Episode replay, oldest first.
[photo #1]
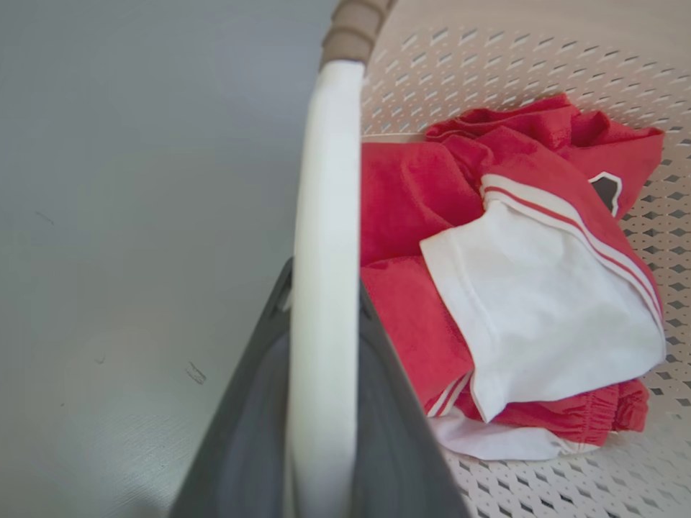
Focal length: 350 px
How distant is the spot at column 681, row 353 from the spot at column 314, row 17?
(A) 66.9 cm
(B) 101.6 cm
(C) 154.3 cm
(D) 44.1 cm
(D)
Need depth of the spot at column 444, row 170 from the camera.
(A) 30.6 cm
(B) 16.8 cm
(B)
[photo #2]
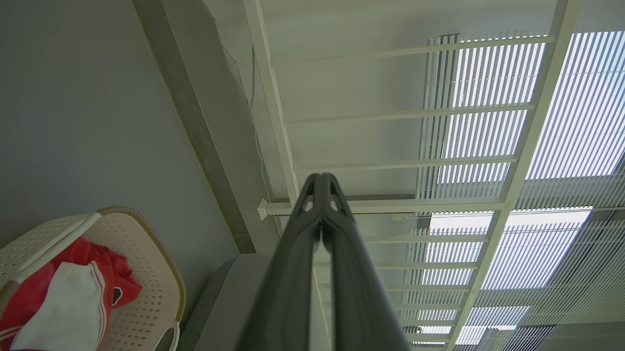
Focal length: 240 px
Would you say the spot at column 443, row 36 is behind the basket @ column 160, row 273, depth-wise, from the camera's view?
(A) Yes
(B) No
(A)
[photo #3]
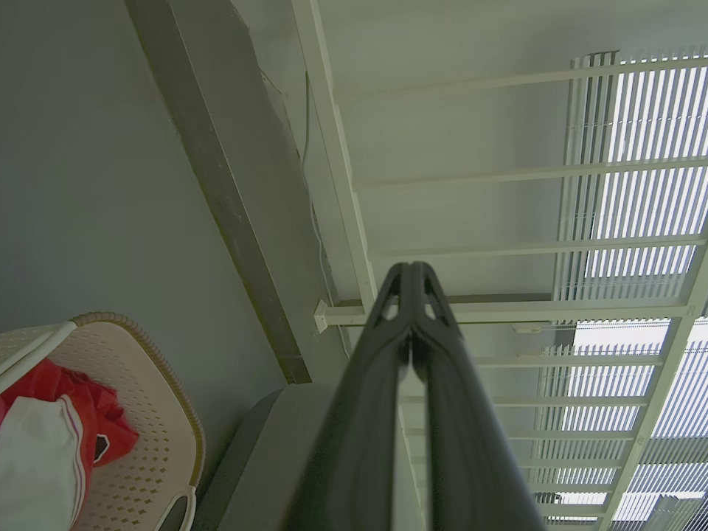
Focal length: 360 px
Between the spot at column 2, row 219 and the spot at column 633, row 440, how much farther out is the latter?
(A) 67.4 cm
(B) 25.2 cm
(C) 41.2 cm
(A)
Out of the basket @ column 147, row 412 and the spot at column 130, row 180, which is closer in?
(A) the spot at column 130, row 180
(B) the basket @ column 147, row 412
(B)
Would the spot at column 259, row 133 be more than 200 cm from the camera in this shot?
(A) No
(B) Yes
(A)
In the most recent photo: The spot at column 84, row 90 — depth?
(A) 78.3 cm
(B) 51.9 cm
(B)
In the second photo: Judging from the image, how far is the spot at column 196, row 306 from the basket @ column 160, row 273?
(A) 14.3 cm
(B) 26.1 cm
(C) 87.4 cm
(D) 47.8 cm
(B)
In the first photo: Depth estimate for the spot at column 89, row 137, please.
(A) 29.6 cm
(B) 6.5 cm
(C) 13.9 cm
(A)
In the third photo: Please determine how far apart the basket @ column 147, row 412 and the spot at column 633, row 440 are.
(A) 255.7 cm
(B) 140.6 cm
(B)
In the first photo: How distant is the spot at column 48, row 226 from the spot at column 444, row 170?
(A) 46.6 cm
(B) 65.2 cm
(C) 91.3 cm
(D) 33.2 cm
(D)
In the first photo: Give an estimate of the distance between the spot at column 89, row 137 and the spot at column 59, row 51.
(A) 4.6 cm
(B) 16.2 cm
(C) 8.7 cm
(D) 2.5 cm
(C)
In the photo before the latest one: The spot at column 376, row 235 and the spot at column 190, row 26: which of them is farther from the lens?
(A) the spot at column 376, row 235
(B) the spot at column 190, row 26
(A)
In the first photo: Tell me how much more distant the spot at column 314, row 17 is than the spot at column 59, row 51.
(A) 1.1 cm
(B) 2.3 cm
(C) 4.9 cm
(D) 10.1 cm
(D)
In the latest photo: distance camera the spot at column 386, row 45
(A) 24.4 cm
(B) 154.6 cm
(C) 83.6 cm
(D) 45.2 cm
(C)
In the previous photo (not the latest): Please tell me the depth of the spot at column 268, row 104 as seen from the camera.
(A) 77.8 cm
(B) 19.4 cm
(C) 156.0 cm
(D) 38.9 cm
(A)
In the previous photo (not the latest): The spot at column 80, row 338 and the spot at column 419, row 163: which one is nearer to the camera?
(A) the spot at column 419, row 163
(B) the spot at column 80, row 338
(B)
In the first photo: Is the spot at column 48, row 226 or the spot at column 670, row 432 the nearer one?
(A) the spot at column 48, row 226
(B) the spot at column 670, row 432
(B)
